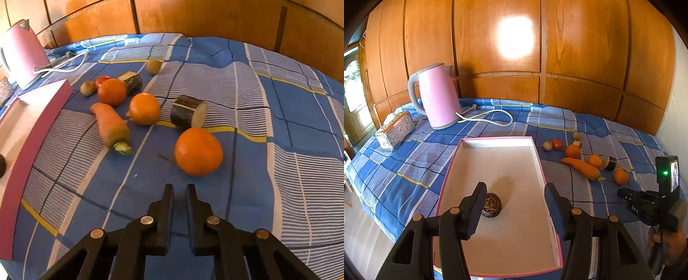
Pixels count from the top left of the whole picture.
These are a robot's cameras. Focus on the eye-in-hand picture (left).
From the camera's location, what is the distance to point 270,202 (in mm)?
106

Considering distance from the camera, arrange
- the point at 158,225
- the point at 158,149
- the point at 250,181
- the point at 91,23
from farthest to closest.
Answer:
1. the point at 91,23
2. the point at 158,149
3. the point at 250,181
4. the point at 158,225

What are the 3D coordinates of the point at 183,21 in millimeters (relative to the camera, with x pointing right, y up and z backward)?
(26, 309, -336)

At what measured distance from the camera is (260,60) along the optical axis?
0.860 feet

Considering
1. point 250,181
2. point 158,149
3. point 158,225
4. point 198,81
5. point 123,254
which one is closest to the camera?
point 123,254

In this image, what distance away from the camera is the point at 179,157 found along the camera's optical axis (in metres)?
0.13

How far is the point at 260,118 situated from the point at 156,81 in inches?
6.38

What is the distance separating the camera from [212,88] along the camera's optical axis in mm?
215

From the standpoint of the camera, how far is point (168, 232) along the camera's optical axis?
7.2 cm

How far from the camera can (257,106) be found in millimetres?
177

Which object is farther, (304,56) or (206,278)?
(304,56)

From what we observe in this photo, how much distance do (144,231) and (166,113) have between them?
0.479 feet

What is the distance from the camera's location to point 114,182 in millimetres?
137

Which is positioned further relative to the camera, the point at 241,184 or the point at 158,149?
the point at 158,149

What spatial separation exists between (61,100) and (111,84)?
108 mm

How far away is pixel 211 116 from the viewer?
181mm

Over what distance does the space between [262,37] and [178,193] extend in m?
0.42

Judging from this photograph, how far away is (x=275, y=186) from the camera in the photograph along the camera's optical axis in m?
0.12

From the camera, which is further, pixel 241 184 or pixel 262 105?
pixel 262 105

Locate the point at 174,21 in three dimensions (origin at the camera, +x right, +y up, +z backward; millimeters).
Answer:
(3, 313, -342)

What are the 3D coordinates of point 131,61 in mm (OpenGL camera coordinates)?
(-85, 163, -300)

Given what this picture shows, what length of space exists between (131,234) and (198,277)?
0.07 metres

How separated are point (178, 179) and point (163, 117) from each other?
0.08m
